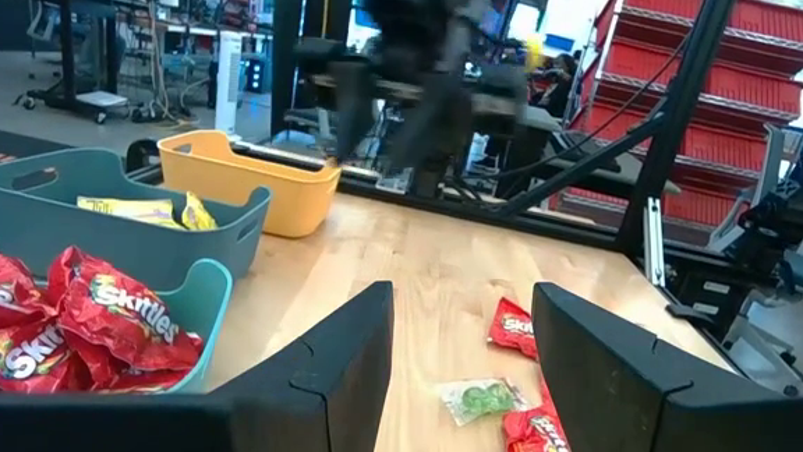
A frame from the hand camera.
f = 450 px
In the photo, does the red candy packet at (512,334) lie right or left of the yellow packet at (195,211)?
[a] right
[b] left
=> a
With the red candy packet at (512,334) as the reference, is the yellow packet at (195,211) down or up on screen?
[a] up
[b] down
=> a
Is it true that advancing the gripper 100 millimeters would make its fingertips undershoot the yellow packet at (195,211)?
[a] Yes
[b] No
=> a
